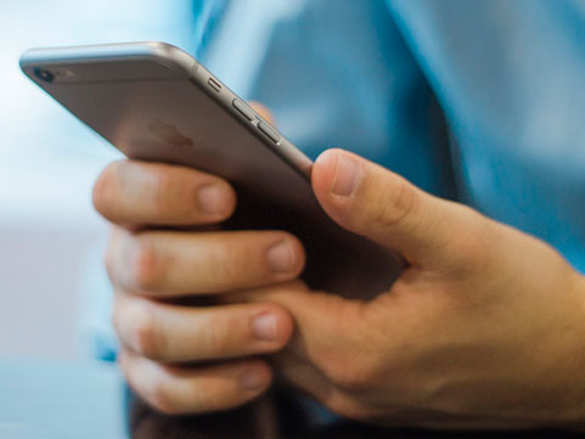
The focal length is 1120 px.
depth of the smartphone at 214,144	305 mm
